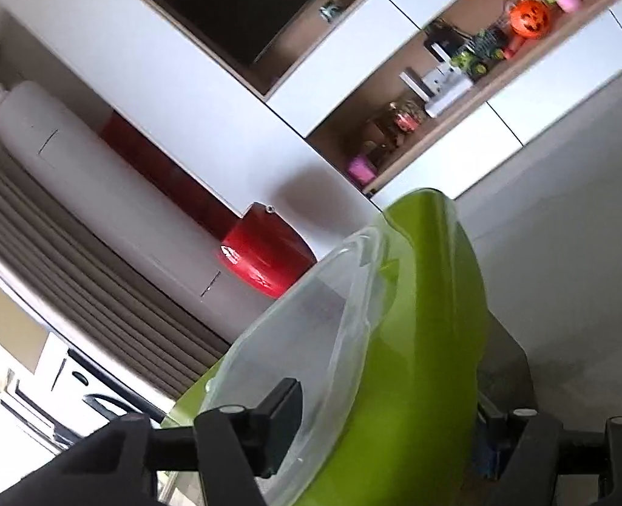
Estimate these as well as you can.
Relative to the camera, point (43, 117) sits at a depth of 1.70 m.
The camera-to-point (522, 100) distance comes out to 1.37 m.
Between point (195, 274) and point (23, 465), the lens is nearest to point (195, 274).
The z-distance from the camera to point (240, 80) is 1.56 m.
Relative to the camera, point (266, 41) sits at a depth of 1.57 m.
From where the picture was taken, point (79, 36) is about 1.54 m away.
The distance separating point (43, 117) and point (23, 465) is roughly 2.54 m.
